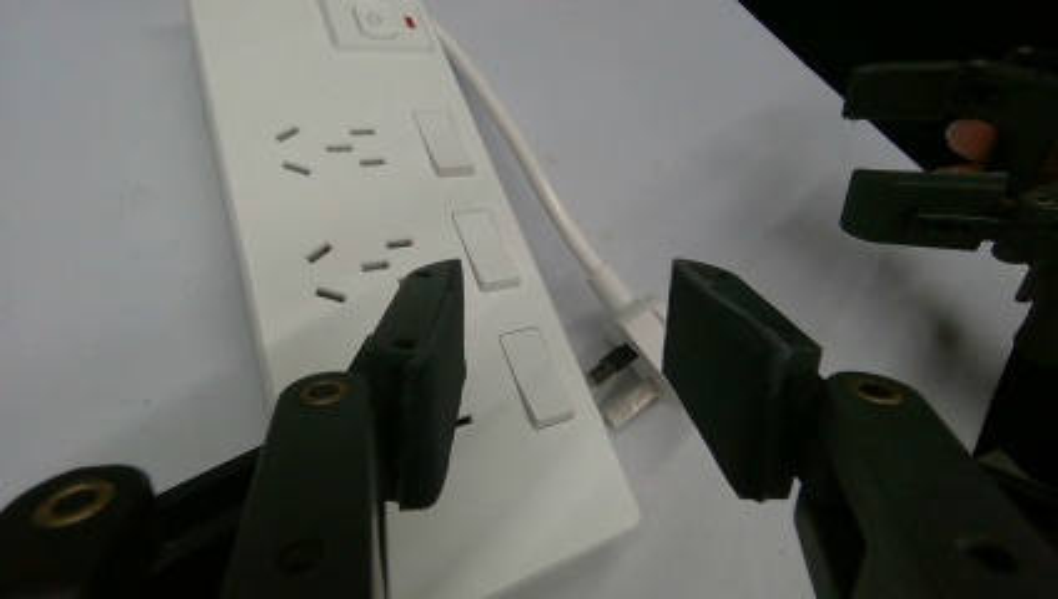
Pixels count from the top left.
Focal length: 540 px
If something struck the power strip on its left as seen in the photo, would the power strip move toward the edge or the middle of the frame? The middle.
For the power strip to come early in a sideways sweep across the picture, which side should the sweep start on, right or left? Left.
